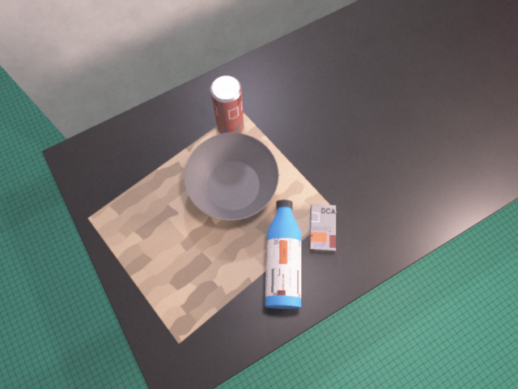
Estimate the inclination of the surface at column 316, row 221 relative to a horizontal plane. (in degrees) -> 0
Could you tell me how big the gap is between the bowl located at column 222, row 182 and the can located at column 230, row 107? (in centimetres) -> 1.7
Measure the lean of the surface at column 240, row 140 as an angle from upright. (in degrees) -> 29
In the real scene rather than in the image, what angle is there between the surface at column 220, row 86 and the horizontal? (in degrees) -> 0
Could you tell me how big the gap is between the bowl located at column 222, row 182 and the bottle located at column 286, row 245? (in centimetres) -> 1.4
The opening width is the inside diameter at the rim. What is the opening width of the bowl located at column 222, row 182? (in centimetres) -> 16.4
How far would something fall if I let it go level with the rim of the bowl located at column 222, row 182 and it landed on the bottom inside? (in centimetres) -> 5.1
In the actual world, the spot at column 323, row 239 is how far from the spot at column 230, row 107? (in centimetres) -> 27.9
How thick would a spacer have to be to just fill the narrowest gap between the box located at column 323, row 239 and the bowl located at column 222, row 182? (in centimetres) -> 7.3
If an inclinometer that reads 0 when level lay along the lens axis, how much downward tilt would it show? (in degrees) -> 70
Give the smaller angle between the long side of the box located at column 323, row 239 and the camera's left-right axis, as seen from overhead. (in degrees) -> 86
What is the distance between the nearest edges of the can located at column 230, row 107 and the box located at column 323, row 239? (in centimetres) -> 20.0
